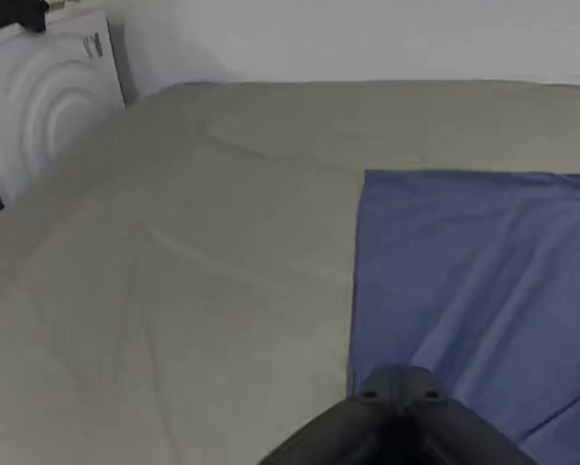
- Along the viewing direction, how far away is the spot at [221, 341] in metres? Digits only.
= 0.361
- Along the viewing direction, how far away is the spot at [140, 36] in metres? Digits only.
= 1.219
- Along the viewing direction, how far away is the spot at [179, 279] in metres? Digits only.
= 0.440
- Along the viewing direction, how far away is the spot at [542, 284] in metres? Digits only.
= 0.333
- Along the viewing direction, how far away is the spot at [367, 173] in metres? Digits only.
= 0.557
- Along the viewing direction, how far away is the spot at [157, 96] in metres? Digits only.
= 1.104
